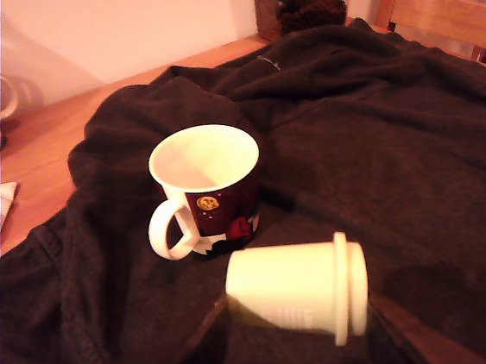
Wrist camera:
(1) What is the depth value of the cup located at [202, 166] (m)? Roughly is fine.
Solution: 0.32 m
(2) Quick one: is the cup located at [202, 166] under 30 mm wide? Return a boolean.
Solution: False
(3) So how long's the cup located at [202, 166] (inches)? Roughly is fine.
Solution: 4 in
